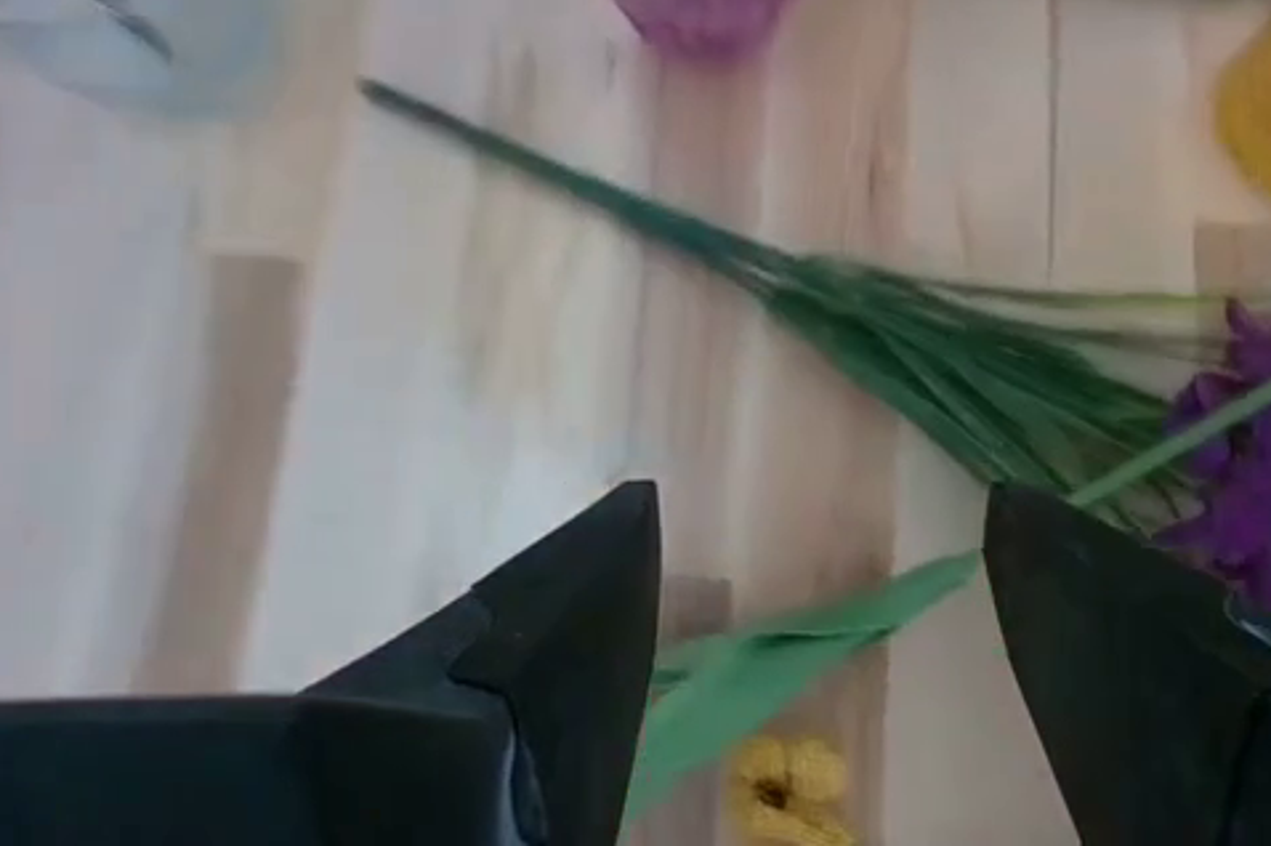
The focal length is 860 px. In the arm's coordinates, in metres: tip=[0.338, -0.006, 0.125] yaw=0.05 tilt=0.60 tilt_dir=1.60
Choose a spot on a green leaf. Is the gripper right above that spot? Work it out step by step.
Green leaf: at (764, 669)
Going straight down, the gripper lands at: (779, 565)
Error right in the picture ≈ -0.004 m
Error up in the picture ≈ -0.026 m
Picture right, in the arm's axes = (cos(yaw), sin(yaw)) = (cos(0.05), sin(0.05)) = (0.999, 0.050)
Picture up, in the arm's axes = (-sin(yaw), cos(yaw)) = (-0.050, 0.999)
Move = error right × picture right + error up × picture up = -0.004 × (0.999, 0.050) + (-0.026) × (-0.050, 0.999) = (-0.003, -0.026) m
New position = tip + move = (0.338, -0.006) + (-0.003, -0.026) = (0.335, -0.032) m
Distance to move = √((-0.003)² + (-0.026)²) = 0.026 m
Lined up (within 0.02 m)? 0.026 ≥ 0.02, so no
